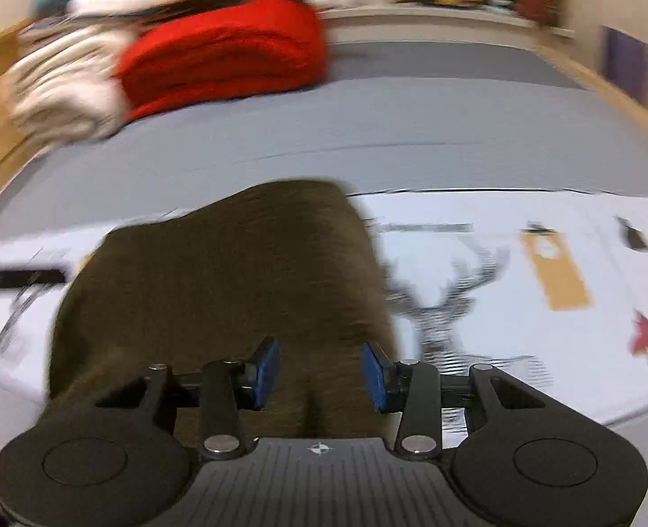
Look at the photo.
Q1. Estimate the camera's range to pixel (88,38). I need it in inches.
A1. approximately 25.6 inches

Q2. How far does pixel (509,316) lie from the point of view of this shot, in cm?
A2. approximately 28.0 centimeters

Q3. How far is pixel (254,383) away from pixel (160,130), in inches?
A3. approximately 33.5 inches

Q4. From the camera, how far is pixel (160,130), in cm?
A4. approximately 74.1 centimeters

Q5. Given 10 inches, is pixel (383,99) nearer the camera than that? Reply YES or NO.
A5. NO

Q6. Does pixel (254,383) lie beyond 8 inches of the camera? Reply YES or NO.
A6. NO

